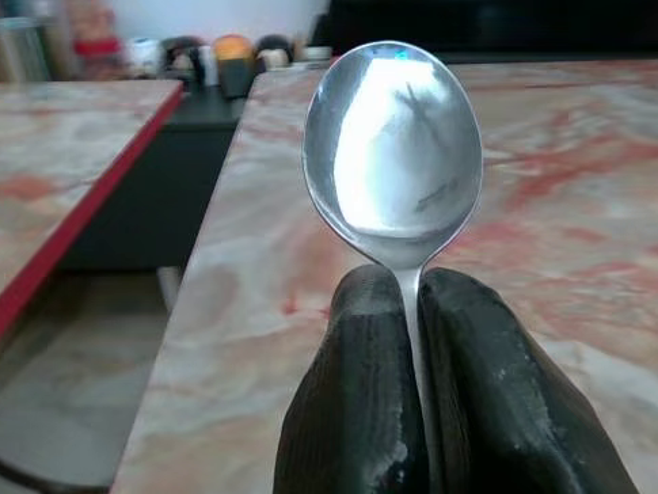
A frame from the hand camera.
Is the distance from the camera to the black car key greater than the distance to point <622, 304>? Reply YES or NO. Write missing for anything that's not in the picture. missing
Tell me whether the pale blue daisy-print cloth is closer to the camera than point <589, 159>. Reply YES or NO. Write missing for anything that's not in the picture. missing
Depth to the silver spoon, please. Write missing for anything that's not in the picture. About 0.118m.
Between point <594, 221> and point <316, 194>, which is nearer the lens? Point <316, 194>.
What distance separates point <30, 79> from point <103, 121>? About 0.605m.
